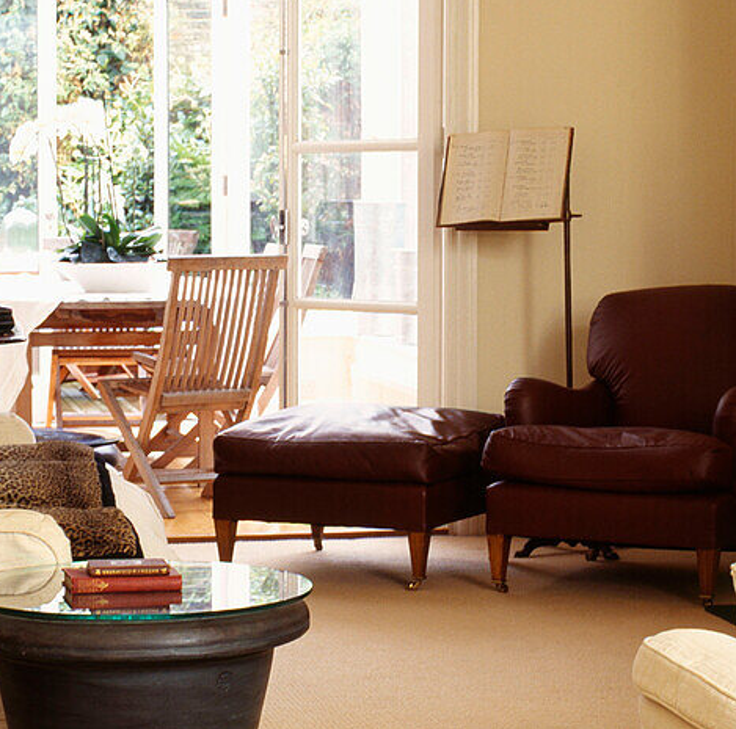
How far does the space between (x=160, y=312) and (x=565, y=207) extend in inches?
95.6

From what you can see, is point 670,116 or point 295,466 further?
point 670,116

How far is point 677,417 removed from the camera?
6.16 meters

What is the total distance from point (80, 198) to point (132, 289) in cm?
208

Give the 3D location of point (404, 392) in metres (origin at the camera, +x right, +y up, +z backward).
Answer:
(0.13, -0.10, -6.92)

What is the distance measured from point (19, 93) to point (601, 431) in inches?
268

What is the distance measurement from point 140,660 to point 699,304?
136 inches

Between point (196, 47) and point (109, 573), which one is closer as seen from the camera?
point (109, 573)

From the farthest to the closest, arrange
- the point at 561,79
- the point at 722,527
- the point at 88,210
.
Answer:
the point at 88,210 > the point at 561,79 > the point at 722,527

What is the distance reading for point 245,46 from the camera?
11.6m

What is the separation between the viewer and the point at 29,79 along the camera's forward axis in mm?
11628

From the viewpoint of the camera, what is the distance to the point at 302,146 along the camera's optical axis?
693cm

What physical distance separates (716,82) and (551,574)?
6.58ft

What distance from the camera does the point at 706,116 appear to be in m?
6.91

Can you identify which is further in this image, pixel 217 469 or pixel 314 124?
pixel 314 124

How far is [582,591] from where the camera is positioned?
5.87 metres

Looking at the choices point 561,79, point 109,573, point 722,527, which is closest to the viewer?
point 109,573

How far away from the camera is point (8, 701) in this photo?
341 cm

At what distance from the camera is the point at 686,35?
22.5ft

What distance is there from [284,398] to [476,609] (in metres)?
1.77

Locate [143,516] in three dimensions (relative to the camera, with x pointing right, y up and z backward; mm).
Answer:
(-511, -346, -4270)

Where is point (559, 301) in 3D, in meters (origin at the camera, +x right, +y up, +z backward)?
(0.69, 0.23, -6.82)

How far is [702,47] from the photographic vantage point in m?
6.88
